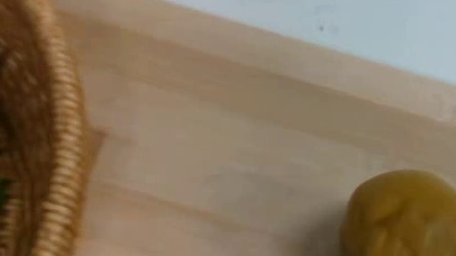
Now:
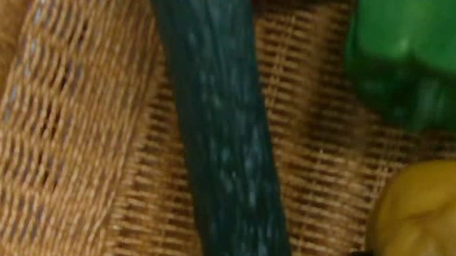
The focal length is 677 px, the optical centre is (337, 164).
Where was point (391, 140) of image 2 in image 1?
out of view
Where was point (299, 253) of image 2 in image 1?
out of view
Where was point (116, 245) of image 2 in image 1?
out of view
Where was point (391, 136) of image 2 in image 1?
out of view
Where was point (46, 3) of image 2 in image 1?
out of view
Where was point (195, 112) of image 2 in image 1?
out of view
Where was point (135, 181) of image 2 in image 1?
out of view
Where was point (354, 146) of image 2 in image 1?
out of view
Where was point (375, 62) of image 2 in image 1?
out of view
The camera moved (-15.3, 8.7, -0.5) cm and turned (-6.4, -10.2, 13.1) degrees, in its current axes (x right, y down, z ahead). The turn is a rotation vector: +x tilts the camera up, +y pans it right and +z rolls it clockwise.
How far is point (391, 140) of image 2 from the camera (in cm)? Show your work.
In image 1: out of view, so can't triangulate
Depth ≈ 28.9 cm
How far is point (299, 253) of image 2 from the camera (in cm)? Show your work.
In image 1: out of view, so can't triangulate
Depth ≈ 28.6 cm
